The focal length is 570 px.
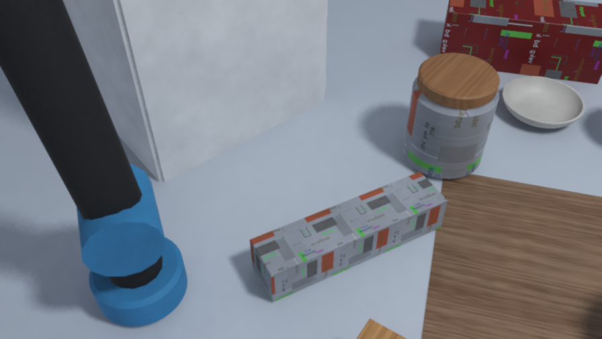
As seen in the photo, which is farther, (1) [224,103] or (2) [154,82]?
(1) [224,103]

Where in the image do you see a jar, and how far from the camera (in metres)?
(450, 115), 0.544 metres

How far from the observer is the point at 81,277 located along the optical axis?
52.2 cm

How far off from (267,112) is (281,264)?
22.7cm

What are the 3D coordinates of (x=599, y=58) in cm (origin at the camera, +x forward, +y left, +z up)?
(70.5, -36.9, 13.7)

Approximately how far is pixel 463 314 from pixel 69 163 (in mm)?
339

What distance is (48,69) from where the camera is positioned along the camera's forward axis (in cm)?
32.0

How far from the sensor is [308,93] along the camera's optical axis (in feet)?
2.236

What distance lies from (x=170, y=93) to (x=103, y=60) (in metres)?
0.082

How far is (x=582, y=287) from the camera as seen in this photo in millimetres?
509

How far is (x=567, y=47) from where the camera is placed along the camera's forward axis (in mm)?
705

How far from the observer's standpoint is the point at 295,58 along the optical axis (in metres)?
0.634

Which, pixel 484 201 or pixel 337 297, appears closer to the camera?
pixel 337 297

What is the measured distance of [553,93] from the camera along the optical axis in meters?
0.699

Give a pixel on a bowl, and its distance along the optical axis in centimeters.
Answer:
[543,101], 69.8 centimeters

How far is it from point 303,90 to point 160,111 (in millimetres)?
187

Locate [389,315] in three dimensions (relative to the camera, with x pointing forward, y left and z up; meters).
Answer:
(0.490, -0.076, -0.126)

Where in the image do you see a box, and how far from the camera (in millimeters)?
(346, 235), 502 millimeters

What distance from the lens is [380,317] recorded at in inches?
19.26

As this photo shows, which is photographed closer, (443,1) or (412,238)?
(412,238)
